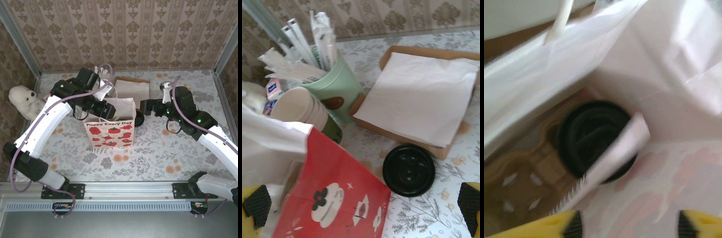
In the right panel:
**Question:** Is the paper bag near (699, 75) leftward or rightward of the gripper?
**Answer:** Easy: right.

**Question:** Is the takeout coffee near (587, 135) leftward or rightward of the gripper?
**Answer:** Easy: left.

**Question:** Project the fingertip-to-takeout coffee near (587, 135) vector onto the approach axis: how long is it?
**Answer:** Around 136 mm forward.

